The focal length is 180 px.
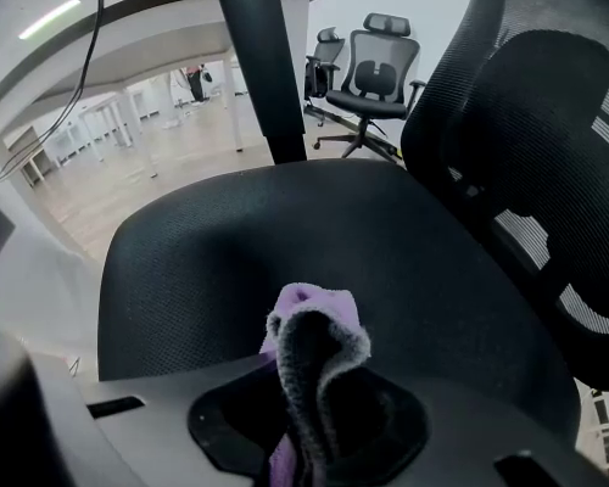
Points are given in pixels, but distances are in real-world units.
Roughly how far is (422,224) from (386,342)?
0.153 meters

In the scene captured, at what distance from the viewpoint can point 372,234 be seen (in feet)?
0.568

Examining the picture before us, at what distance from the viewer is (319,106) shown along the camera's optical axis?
2.141 m

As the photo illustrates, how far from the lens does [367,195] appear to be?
20.8 cm

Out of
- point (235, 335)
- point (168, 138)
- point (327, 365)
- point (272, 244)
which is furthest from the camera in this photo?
point (168, 138)

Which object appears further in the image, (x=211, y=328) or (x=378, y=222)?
(x=378, y=222)

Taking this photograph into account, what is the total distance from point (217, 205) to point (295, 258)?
0.098m

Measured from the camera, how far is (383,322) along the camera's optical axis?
119mm

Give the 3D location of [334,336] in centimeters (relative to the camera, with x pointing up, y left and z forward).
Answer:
(-4.6, -1.4, 8.1)

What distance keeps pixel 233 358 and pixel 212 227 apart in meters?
0.112

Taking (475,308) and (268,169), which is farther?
(268,169)

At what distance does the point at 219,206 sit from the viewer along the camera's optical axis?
0.173m

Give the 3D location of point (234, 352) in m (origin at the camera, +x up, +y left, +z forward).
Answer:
(-0.070, 0.046, 0.102)

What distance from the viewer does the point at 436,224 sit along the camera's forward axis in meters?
0.202

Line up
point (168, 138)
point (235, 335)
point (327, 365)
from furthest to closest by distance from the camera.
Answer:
point (168, 138) > point (235, 335) > point (327, 365)

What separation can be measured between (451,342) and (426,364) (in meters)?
0.032

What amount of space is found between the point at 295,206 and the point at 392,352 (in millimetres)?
153

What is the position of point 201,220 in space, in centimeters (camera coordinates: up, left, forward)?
(2.2, 9.7, 16.2)

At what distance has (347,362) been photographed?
7.1cm

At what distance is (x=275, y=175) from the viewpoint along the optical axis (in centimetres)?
20.6

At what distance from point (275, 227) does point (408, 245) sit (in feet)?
0.440

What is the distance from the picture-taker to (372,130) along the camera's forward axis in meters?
1.552

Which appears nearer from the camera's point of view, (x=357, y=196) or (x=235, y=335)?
(x=235, y=335)
